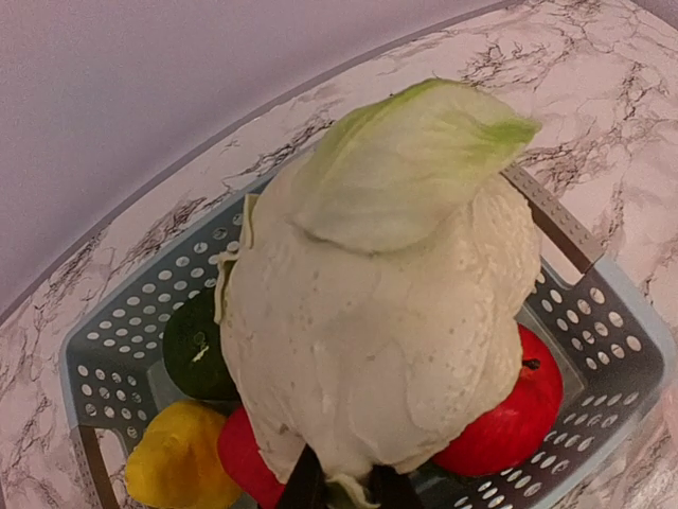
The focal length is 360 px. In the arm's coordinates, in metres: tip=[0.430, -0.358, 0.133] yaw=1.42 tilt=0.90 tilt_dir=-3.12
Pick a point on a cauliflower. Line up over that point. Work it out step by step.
Cauliflower: at (370, 319)
Spot straight below the gripper: (349, 448)
Offset right in the image ~ 0.013 m
Offset up in the image ~ 0.026 m
Image right, in the arm's axes = (cos(yaw), sin(yaw)) = (cos(1.42), sin(1.42)) = (0.150, 0.989)
Image up, in the arm's axes = (-sin(yaw), cos(yaw)) = (-0.989, 0.150)
Move = offset right * image right + offset up * image up = 0.013 * (0.150, 0.989) + 0.026 * (-0.989, 0.150) = (-0.024, 0.017) m
Target = tip + move = (0.430, -0.358) + (-0.024, 0.017) = (0.406, -0.341) m
Length of the move = sqrt((-0.024)**2 + 0.017**2) = 0.029 m
Lined up before the move (within 0.02 m)? 0.029 >= 0.02, so no
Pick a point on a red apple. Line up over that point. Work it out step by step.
Red apple: at (510, 419)
Spot straight below the gripper: (349, 448)
Offset right in the image ~ 0.055 m
Offset up in the image ~ 0.004 m
Image right, in the arm's axes = (cos(yaw), sin(yaw)) = (cos(1.42), sin(1.42)) = (0.150, 0.989)
Image up, in the arm's axes = (-sin(yaw), cos(yaw)) = (-0.989, 0.150)
Move = offset right * image right + offset up * image up = 0.055 * (0.150, 0.989) + 0.004 * (-0.989, 0.150) = (0.004, 0.055) m
Target = tip + move = (0.430, -0.358) + (0.004, 0.055) = (0.434, -0.303) m
Length of the move = sqrt(0.004**2 + 0.055**2) = 0.055 m
Lined up before the move (within 0.02 m)? 0.055 >= 0.02, so no
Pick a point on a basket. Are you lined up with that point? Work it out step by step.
Basket: at (625, 350)
Spot straight below the gripper: (349, 448)
Offset right in the image ~ 0.124 m
Offset up in the image ~ 0.026 m
Image right, in the arm's axes = (cos(yaw), sin(yaw)) = (cos(1.42), sin(1.42)) = (0.150, 0.989)
Image up, in the arm's axes = (-sin(yaw), cos(yaw)) = (-0.989, 0.150)
Move = offset right * image right + offset up * image up = 0.124 * (0.150, 0.989) + 0.026 * (-0.989, 0.150) = (-0.007, 0.127) m
Target = tip + move = (0.430, -0.358) + (-0.007, 0.127) = (0.423, -0.231) m
Length of the move = sqrt((-0.007)**2 + 0.127**2) = 0.127 m
Lined up (within 0.02 m)? 0.127 >= 0.02, so no
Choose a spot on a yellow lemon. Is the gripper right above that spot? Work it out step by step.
Yellow lemon: at (176, 460)
Spot straight below the gripper: (349, 448)
Offset right in the image ~ -0.106 m
Offset up in the image ~ -0.017 m
Image right, in the arm's axes = (cos(yaw), sin(yaw)) = (cos(1.42), sin(1.42)) = (0.150, 0.989)
Image up, in the arm's axes = (-sin(yaw), cos(yaw)) = (-0.989, 0.150)
Move = offset right * image right + offset up * image up = -0.106 * (0.150, 0.989) + (-0.017) * (-0.989, 0.150) = (0.001, -0.107) m
Target = tip + move = (0.430, -0.358) + (0.001, -0.107) = (0.431, -0.465) m
Length of the move = sqrt(0.001**2 + (-0.107)**2) = 0.107 m
Lined up (within 0.02 m)? 0.107 >= 0.02, so no
